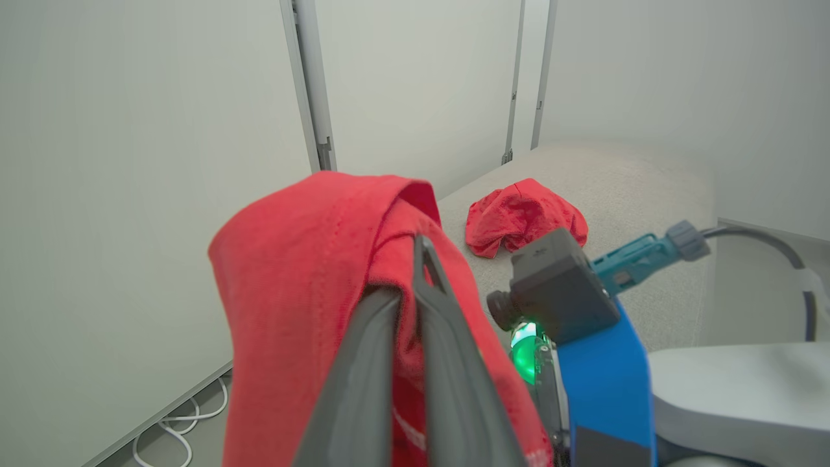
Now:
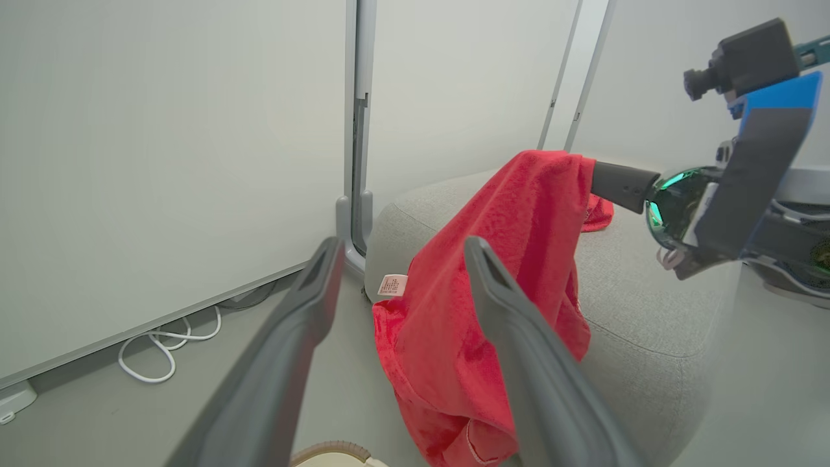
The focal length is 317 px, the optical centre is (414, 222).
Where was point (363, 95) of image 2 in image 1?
[324, 139]
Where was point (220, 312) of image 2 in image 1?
[224, 384]
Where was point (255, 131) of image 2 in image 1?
[221, 205]
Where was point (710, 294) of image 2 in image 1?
[691, 299]
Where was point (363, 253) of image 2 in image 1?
hidden
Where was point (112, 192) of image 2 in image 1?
[89, 305]
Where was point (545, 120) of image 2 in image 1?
[509, 113]
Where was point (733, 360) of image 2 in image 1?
[725, 326]
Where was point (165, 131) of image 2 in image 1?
[128, 231]
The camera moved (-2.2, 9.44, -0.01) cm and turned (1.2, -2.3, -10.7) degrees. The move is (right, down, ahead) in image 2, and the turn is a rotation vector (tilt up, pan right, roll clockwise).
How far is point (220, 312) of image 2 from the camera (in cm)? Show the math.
Match in image 1: (224, 384)
Lens distortion: small
With the camera's turn undone = (224, 384) rotated by (-1.2, 2.3, 10.7) degrees = (212, 352)
Shift in y = 352 - 312 = 40 px
Pixels from centre = 352 - 222 = 130 px
Depth = (focal length × move down - pixels from centre × move ahead) / shift = (317 × 9.44 - 130 × (-0.01)) / 40 = (2992.48 - (-1.3)) / 40 = 2993.78 / 40 = 74.8 cm
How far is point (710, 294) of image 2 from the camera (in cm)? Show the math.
Match in image 1: (691, 299)
Lens distortion: too large to triangulate
Estimated depth ≈ 41.8 cm
